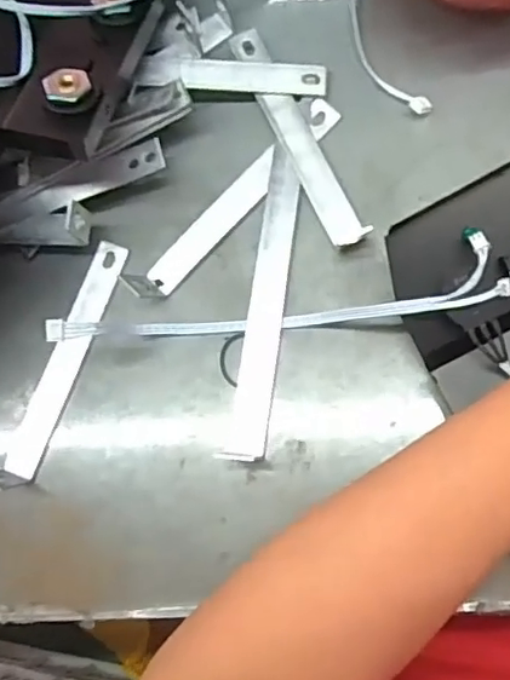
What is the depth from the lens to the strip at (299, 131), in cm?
37.0
